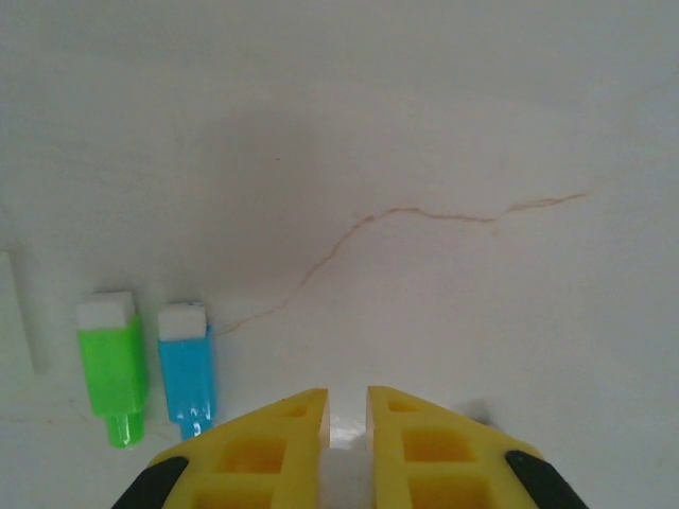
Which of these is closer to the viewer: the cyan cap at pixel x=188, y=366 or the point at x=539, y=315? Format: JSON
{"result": "cyan cap at pixel x=188, y=366"}
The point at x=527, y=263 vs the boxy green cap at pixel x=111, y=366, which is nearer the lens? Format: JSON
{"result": "boxy green cap at pixel x=111, y=366"}
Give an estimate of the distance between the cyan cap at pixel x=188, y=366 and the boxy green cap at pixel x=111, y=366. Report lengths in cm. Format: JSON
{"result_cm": 2}
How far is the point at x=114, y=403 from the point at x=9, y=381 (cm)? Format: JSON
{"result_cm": 3}
